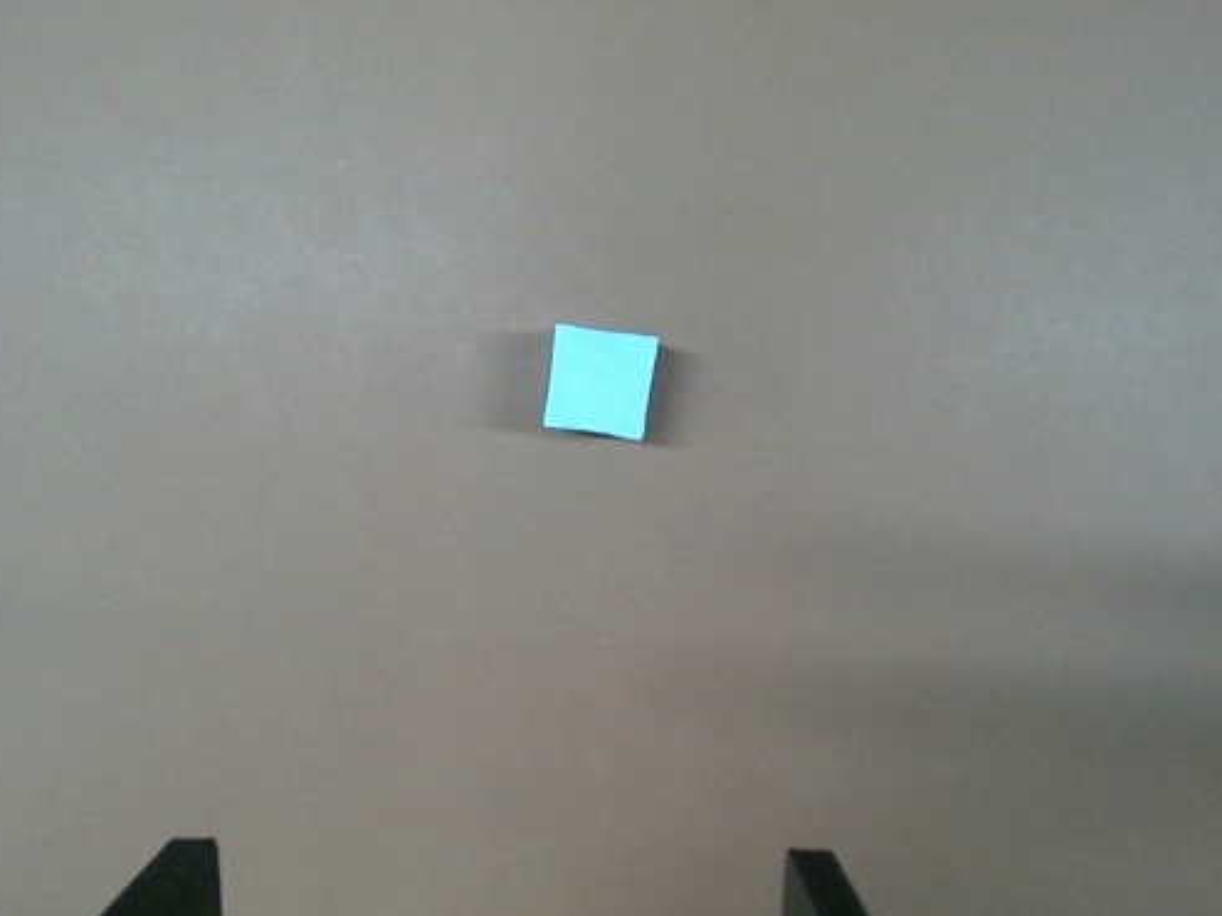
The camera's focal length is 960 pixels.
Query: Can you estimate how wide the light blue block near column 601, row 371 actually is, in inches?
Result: About 2.3 inches.
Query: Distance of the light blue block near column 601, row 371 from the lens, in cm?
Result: About 56.0 centimetres.
